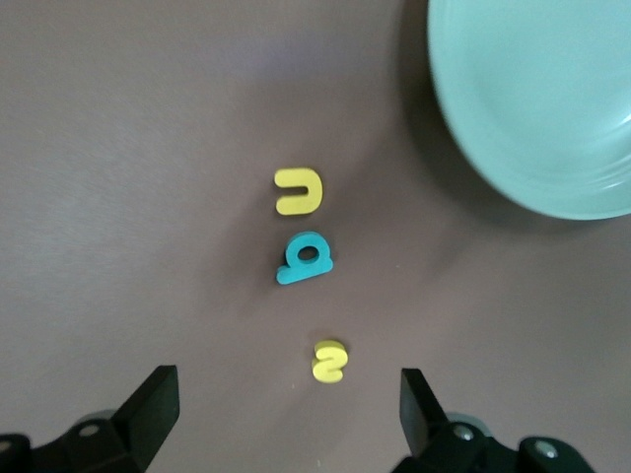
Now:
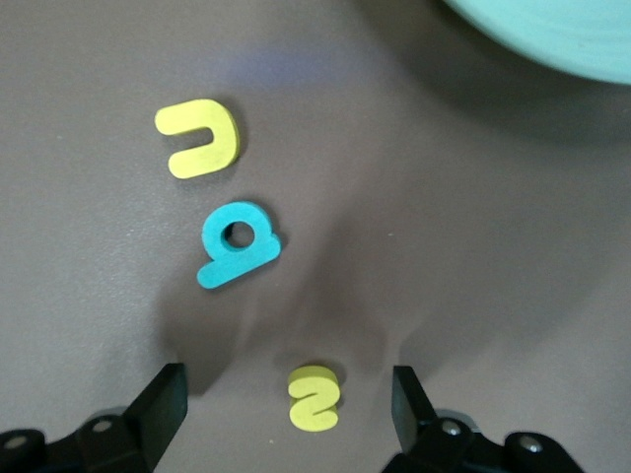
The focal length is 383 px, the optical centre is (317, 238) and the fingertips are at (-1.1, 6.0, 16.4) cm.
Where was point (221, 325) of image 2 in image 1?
[281, 306]
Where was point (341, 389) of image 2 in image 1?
[349, 358]
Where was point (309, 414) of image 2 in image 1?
[325, 371]
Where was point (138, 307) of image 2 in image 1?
[231, 286]
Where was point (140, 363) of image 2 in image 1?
[222, 321]
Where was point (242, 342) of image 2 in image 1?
[290, 318]
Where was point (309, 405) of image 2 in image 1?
[326, 365]
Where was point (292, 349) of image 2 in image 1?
[322, 328]
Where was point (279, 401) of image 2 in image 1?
[305, 359]
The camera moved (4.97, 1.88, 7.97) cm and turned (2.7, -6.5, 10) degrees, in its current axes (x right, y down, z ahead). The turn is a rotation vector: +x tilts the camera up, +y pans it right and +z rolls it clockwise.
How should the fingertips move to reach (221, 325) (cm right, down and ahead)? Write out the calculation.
Same point in image 1: (281, 306)
Lens distortion: small
With the camera's turn undone = (281, 306) rotated by (-2.7, 6.5, -10) degrees = (338, 326)
Disparity in x = 338 - 221 = 117 px
Pixels from centre = 338 - 317 = 21 px
Depth = (focal length * move right - pixels from centre * move ahead) / disparity = (383 * 4.97 - 21 * 7.97) / 117 = (1903.51 - 167.37) / 117 = 1736.14 / 117 = 14.8 cm
Right of the camera = (x - centre x) * depth / focal length = (221 - 317) * 14.8 / 383 = -3.7 cm
Down from the camera = (y - centre y) * depth / focal length = (325 - 238) * 14.8 / 383 = 3.4 cm
From the fingertips = (right, down, depth) - fingertips = (-3.7, 3.4, 14.8) - (-1.1, 6.0, 16.4) = (-2.6, -2.6, -1.6) cm
Between the fingers? no
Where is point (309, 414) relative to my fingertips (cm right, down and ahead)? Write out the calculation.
Same point in image 1: (325, 371)
Lens distortion: small
With the camera's turn undone = (325, 371) rotated by (-2.7, 6.5, -10) degrees = (394, 386)
Disparity in x = 394 - 309 = 85 px
Pixels from centre = 394 - 317 = 77 px
Depth = (focal length * move right - pixels from centre * move ahead) / disparity = (383 * 4.97 - 77 * 7.97) / 85 = (1903.51 - 613.69) / 85 = 1289.82 / 85 = 15.2 cm
Right of the camera = (x - centre x) * depth / focal length = (309 - 317) * 15.2 / 383 = -0.3 cm
Down from the camera = (y - centre y) * depth / focal length = (414 - 238) * 15.2 / 383 = 7.0 cm
From the fingertips = (right, down, depth) - fingertips = (-0.3, 7.0, 15.2) - (-1.1, 6.0, 16.4) = (0.8, 1.0, -1.2) cm
Between the fingers? yes
